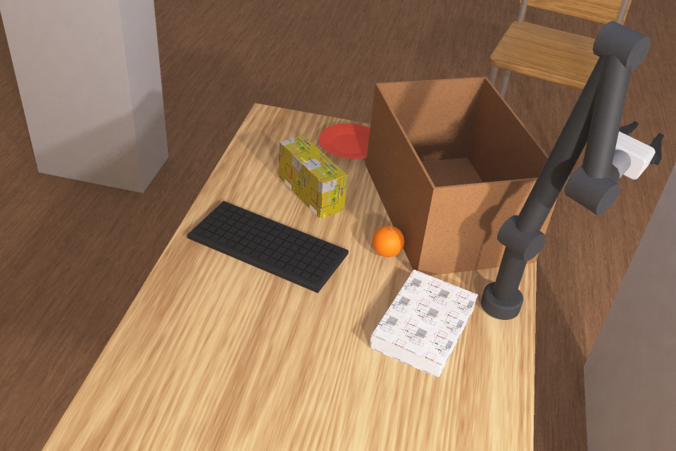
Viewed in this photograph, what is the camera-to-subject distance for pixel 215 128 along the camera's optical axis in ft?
10.26

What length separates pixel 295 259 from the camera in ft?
4.73

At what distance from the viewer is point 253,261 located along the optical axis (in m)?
1.43

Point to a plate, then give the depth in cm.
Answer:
[346,140], 179.6 cm

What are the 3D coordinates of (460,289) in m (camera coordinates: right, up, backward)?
(0.232, -0.122, -1.380)

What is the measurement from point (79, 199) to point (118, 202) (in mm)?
146

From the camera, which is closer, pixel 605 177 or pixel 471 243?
pixel 605 177

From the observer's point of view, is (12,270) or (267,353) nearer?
(267,353)

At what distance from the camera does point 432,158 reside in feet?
5.76

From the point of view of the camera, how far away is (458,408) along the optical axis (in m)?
1.22

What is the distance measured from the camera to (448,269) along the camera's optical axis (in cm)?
145.7

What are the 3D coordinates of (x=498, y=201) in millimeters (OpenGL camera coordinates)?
(299, 44, -1367)

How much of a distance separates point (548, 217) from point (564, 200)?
1566 mm

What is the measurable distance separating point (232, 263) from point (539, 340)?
126.3cm

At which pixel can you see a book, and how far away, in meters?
(424, 323), 1.309 meters

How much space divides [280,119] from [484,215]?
0.68 metres

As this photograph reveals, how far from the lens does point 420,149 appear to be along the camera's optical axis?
1726 millimetres

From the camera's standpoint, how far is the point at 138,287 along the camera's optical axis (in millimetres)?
2384

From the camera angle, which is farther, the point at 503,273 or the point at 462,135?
the point at 462,135
